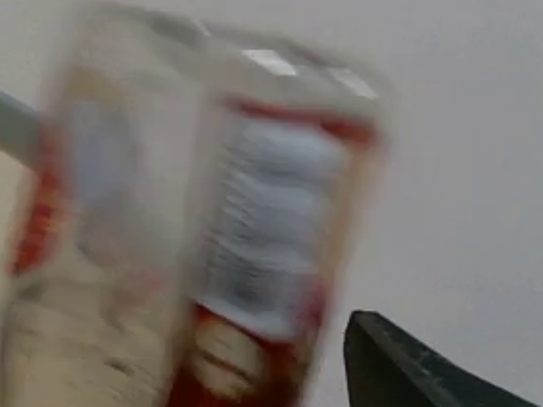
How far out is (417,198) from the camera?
50.6cm

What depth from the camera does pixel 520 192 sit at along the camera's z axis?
0.489m

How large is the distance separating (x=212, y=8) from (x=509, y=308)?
0.916 ft

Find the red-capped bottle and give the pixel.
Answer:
(196, 294)

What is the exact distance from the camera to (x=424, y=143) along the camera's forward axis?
0.498 metres

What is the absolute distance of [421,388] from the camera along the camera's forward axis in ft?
0.336

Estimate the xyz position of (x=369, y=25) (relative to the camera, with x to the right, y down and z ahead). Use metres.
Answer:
(0.061, -0.112, 0.491)

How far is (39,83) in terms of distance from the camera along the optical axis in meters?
0.558

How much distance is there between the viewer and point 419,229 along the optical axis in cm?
51.0

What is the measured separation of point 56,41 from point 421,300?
31.9 cm

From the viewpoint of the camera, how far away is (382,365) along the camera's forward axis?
0.122m

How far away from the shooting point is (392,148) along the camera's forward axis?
50.4cm

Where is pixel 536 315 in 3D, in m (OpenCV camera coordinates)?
(0.170, 0.073, 0.502)
